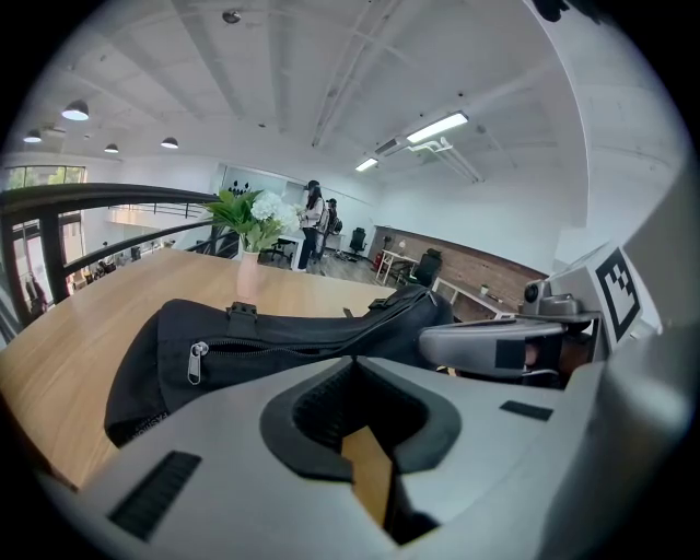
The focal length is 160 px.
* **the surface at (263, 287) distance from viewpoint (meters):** 0.50
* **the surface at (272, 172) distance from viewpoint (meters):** 4.48
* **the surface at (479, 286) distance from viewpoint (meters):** 2.46
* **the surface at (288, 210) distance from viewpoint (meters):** 0.36
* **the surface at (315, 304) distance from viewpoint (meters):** 0.50
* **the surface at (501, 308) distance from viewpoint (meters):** 1.73
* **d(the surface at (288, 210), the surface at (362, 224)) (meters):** 5.60
